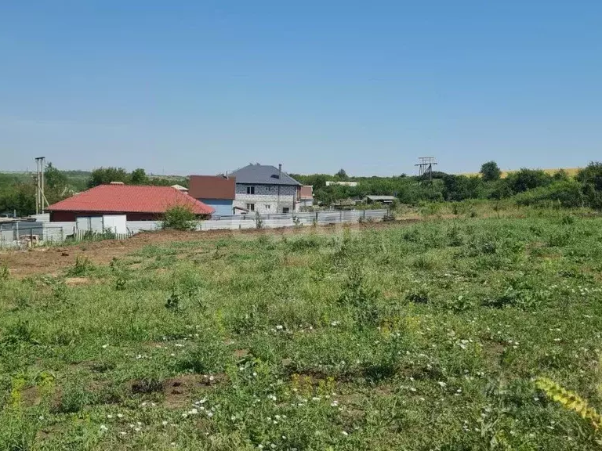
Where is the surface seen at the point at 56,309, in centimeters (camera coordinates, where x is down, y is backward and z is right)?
(151, -975, -436)

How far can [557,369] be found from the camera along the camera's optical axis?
5754 mm

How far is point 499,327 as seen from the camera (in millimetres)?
7602

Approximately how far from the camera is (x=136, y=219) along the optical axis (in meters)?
41.5

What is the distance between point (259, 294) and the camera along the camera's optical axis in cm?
1048

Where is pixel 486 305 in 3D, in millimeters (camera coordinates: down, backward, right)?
(1349, -9223, 3109)

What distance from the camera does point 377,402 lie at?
5139 millimetres

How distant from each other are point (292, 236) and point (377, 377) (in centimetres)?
1700

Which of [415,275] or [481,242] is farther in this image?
[481,242]

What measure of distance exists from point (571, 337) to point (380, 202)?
6828 centimetres

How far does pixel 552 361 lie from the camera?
6.01 meters

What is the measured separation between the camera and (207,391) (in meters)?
5.53

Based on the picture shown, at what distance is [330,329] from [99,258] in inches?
498

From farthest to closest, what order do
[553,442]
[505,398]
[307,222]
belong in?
[307,222] > [505,398] > [553,442]

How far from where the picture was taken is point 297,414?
478 centimetres

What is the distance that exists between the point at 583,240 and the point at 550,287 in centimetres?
810

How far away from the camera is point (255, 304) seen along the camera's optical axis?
938cm

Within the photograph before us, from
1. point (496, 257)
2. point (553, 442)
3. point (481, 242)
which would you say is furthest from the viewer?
point (481, 242)

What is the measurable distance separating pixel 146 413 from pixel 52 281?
29.9 ft

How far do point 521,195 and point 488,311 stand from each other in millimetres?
42337

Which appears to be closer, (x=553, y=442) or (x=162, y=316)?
(x=553, y=442)

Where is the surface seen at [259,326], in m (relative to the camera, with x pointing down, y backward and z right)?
(1.49, -8.07, -0.61)

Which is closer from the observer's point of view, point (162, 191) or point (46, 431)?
point (46, 431)
